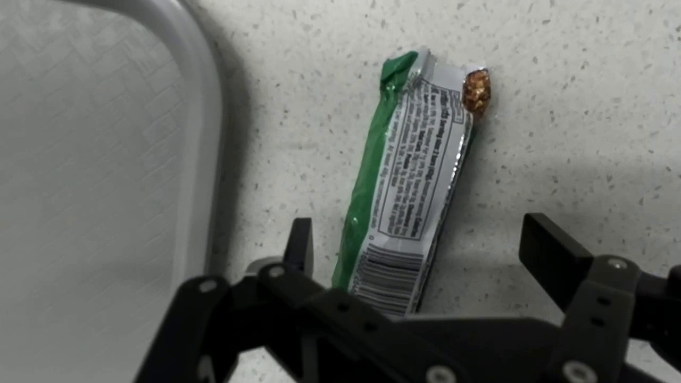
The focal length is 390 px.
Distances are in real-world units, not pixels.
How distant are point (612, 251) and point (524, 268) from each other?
4.2cm

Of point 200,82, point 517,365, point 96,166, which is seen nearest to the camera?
point 517,365

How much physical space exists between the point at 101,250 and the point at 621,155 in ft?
0.813

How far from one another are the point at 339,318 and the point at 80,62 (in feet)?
0.530

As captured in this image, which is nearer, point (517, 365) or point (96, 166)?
point (517, 365)

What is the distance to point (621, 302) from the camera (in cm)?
8.9

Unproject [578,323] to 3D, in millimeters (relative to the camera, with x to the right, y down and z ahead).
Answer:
(49, 29, 82)

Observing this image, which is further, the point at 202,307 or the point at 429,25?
the point at 429,25

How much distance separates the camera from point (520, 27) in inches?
6.49

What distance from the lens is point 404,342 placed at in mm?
77

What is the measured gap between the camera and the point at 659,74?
16.9cm

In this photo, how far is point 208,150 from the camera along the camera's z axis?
0.160 metres

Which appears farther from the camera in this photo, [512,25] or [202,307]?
[512,25]

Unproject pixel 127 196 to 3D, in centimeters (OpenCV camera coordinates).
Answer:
(-10.1, 0.4, 18.1)

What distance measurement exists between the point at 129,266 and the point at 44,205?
1.87 inches

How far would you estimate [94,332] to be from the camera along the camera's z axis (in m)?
0.198

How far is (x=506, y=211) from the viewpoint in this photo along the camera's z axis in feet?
0.604

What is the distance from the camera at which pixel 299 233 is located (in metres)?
0.141

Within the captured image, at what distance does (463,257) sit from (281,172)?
0.319 feet

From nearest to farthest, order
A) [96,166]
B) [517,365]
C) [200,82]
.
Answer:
[517,365]
[200,82]
[96,166]

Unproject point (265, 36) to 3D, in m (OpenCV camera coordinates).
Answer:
(-0.034, -0.064, 0.166)

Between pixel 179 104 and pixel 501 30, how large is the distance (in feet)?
0.468

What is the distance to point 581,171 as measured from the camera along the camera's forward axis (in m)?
0.179
